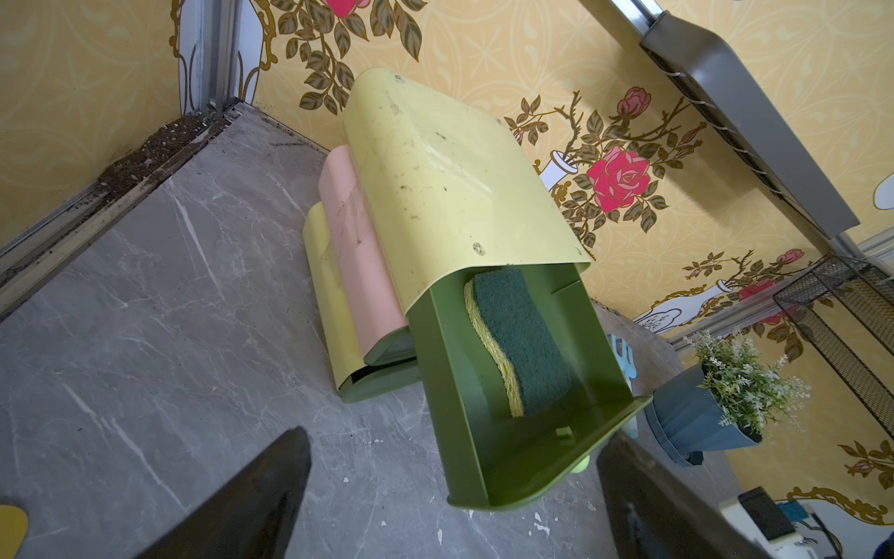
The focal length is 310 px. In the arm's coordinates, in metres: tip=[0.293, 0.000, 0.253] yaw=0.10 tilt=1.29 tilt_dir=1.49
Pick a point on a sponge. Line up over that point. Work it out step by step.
Sponge: pixel (504, 315)
Where the gripper would land: (284, 536)
Offset right in the image ≈ 0.096 m
Offset up in the image ≈ 0.125 m
Image right, in the arm's axes = (cos(yaw), sin(yaw)) = (cos(0.10), sin(0.10)) = (0.995, 0.100)
Image up, in the arm's axes = (-sin(yaw), cos(yaw)) = (-0.100, 0.995)
Move = offset right × image right + offset up × image up = 0.096 × (0.995, 0.100) + 0.125 × (-0.100, 0.995) = (0.083, 0.134) m
Target = tip + move = (0.293, 0.000) + (0.083, 0.134) = (0.376, 0.134) m
Distance to move = √(0.083² + 0.134²) = 0.158 m
Lined up before the move (within 0.02 m)? 0.158 ≥ 0.02, so no
